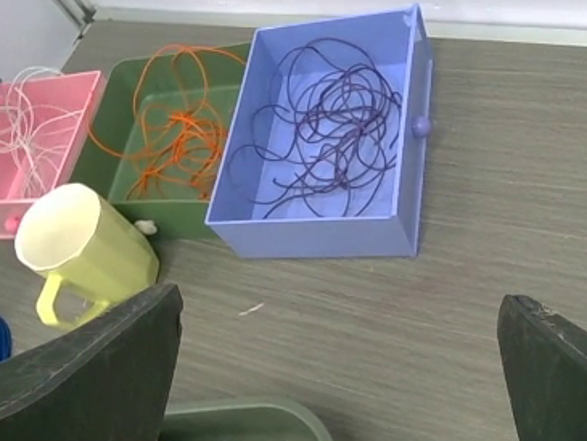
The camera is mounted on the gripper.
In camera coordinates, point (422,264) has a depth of 52.1 centimeters.
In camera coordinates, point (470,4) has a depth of 63.5 centimeters.
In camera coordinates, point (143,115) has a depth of 74.5 centimeters.
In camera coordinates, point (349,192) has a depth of 57.6 centimeters.
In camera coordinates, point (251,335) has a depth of 55.0 centimeters.
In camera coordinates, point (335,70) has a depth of 65.7 centimeters.
